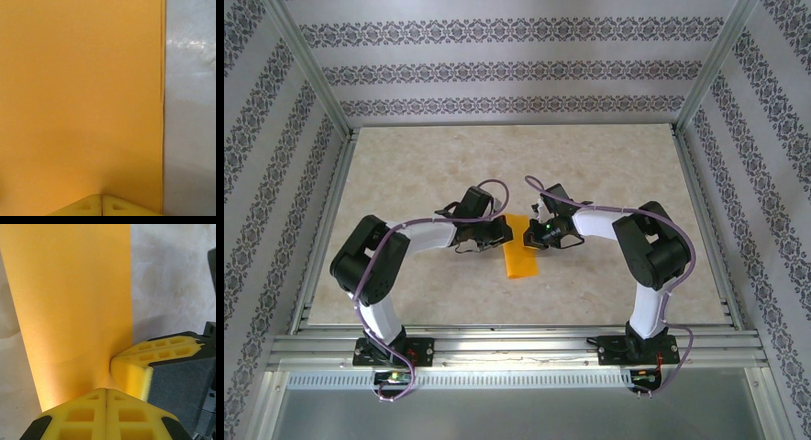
the paper located at x=59, y=77 distance from lens = 8.1 centimetres.
deeper of the spot at pixel x=147, y=104 and the spot at pixel x=0, y=29 = The spot at pixel x=0, y=29.
the spot at pixel x=93, y=107 observed depth = 7.7 centimetres.
the spot at pixel x=96, y=202 depth value = 8.0 centimetres.
the spot at pixel x=30, y=167/the spot at pixel x=104, y=76 farther from lens = The spot at pixel x=30, y=167.
camera-to-spot at pixel x=81, y=133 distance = 8.3 centimetres.
